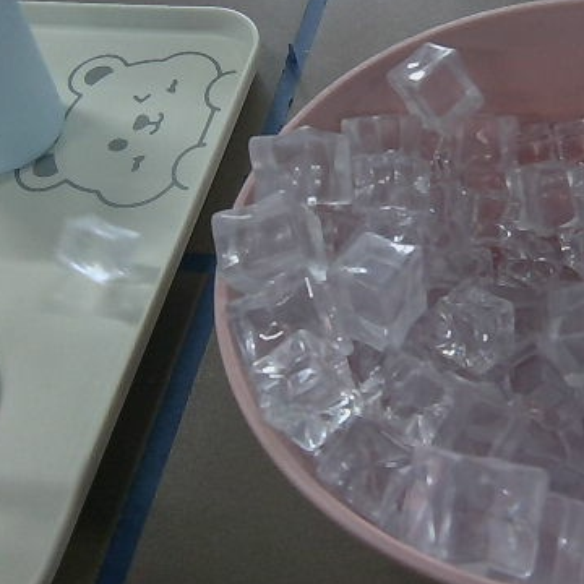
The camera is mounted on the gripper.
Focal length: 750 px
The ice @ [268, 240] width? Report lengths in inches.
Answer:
1.2 inches.
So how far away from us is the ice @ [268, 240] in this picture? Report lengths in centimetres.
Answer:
21.0 centimetres.
